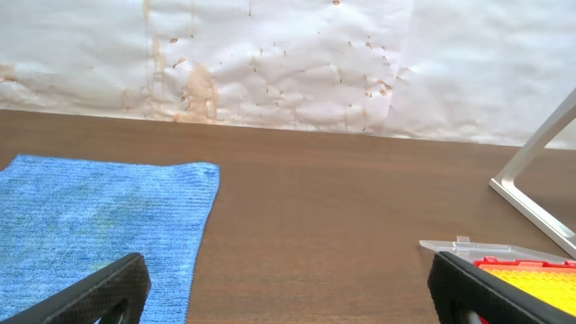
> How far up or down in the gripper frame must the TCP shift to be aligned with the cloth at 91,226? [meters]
0.131 meters down.
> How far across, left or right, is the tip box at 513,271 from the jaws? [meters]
0.196 meters right.
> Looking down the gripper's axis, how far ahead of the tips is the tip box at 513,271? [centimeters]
12.7 centimeters.
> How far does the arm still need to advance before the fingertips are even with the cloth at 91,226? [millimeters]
170 millimeters.
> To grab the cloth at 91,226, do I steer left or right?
Left.
